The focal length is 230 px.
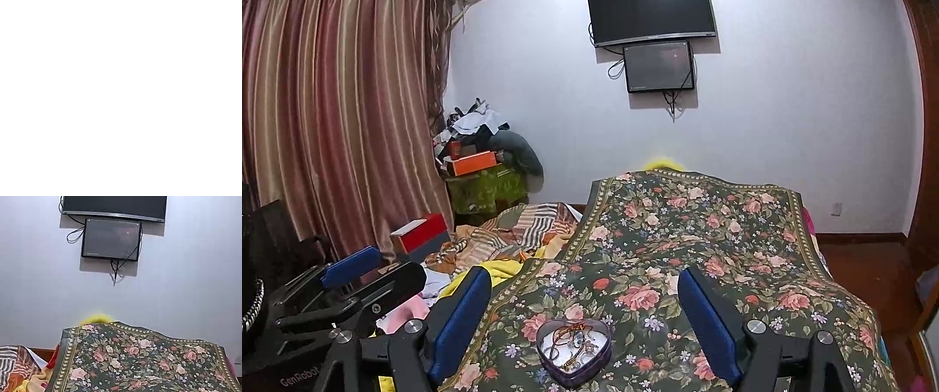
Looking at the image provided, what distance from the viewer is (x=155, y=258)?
5.548ft

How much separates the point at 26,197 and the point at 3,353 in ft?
3.979

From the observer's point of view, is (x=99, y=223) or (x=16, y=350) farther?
(x=99, y=223)

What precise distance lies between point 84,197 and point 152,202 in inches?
19.12

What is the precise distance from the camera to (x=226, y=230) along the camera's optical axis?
5.535 feet

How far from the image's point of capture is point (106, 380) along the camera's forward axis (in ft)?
2.369

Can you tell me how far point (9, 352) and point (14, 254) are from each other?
87.1 centimetres

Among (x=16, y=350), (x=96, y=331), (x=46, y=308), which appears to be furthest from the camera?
(x=46, y=308)

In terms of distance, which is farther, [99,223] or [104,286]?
[104,286]

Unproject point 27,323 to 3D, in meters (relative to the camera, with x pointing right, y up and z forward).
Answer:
(-0.744, -0.210, 1.695)

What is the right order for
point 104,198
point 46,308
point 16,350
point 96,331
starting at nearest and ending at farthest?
point 96,331, point 16,350, point 104,198, point 46,308

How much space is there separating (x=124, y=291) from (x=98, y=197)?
735 millimetres

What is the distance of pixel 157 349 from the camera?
0.940 metres

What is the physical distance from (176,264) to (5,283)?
1.328 meters

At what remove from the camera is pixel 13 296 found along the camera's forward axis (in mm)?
1661

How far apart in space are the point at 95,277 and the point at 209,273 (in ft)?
2.907

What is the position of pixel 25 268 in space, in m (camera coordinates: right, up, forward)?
(-0.724, 0.220, 1.646)

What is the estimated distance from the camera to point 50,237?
1633 millimetres

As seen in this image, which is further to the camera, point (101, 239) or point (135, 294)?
point (135, 294)

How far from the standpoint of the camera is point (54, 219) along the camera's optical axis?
1.620m

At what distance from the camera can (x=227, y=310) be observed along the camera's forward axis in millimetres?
1769

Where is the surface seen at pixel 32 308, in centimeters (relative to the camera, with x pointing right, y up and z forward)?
(-68.8, -9.6, 168.4)

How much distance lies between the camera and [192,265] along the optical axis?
1.708 meters
